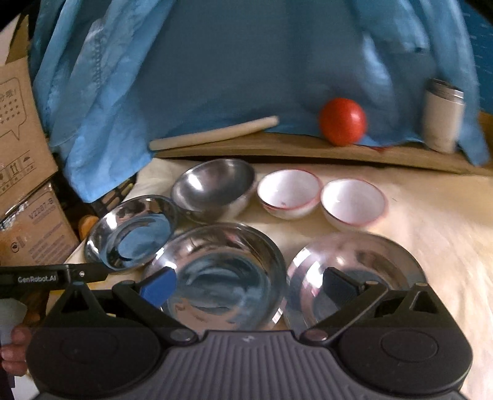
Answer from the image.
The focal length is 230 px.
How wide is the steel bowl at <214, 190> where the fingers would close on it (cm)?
11.4 cm
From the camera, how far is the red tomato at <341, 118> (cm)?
27.1 cm
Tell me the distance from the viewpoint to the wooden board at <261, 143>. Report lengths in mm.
346 mm
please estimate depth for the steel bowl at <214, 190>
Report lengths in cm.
33.7 cm
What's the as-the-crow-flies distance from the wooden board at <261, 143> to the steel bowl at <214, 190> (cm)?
10.3 cm
